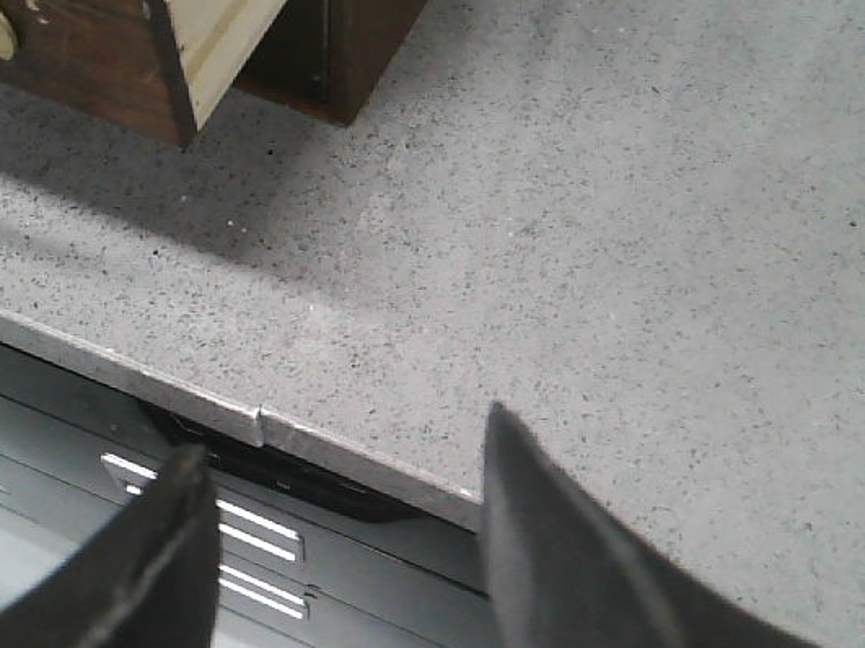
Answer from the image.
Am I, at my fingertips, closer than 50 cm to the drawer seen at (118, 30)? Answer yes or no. Yes.
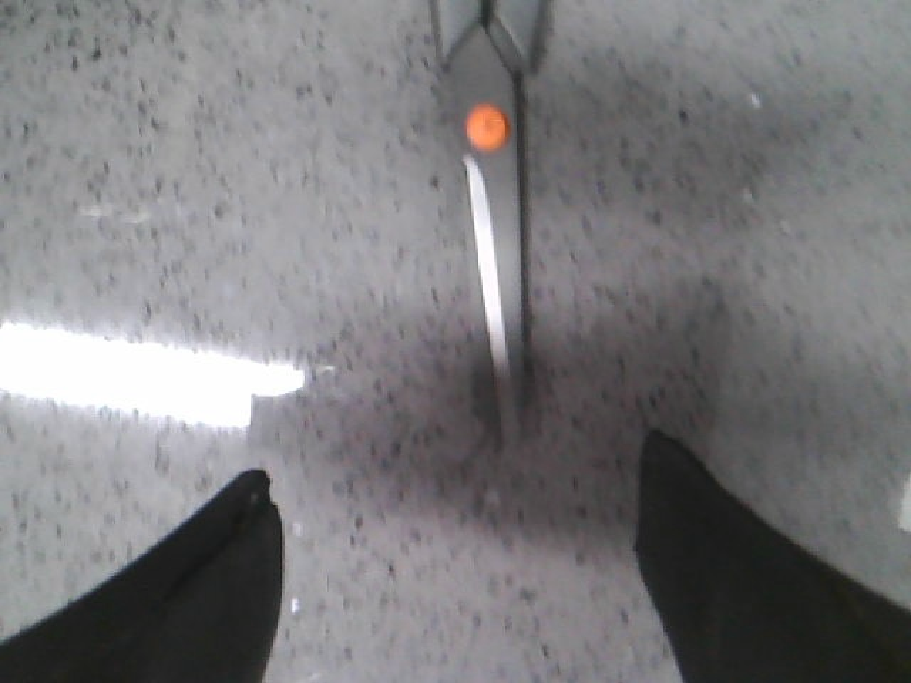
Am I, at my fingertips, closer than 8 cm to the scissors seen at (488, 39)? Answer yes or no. No.
